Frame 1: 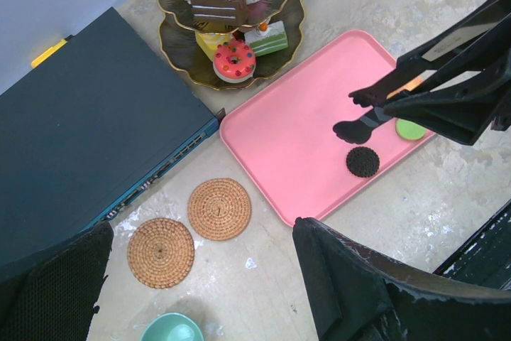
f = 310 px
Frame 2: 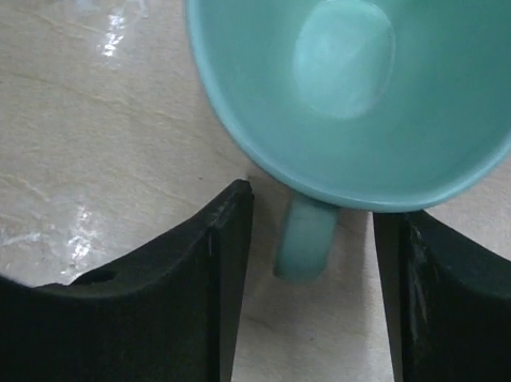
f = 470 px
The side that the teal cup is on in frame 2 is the right.
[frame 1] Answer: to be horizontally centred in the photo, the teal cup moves right.
